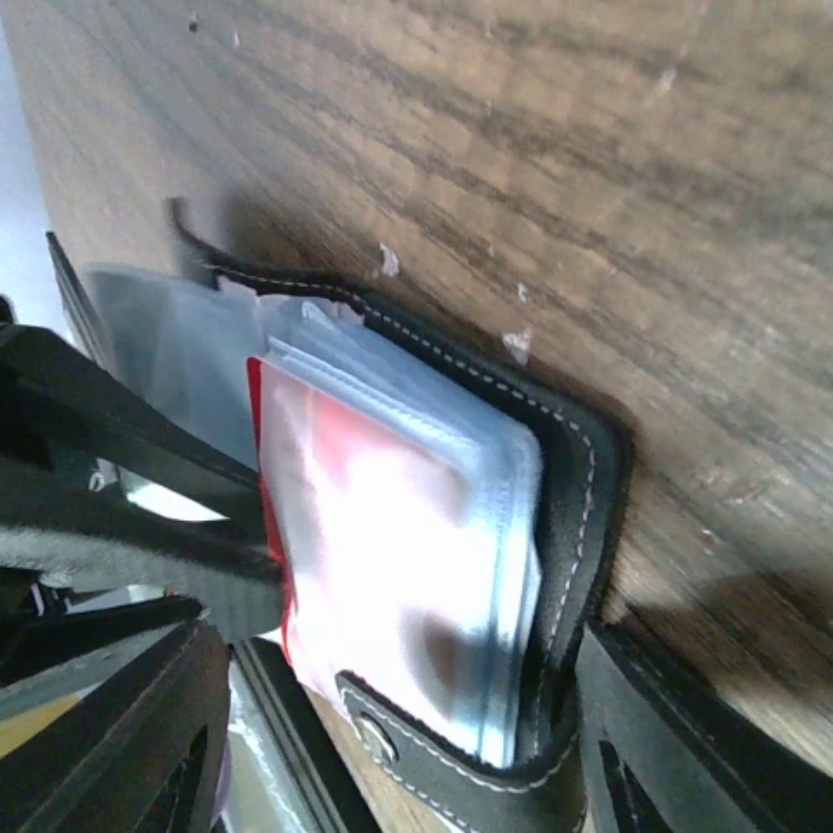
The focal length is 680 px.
The horizontal and vertical correction to target the card holder at x=537, y=793 is 1.8 centimetres right and 1.3 centimetres down.
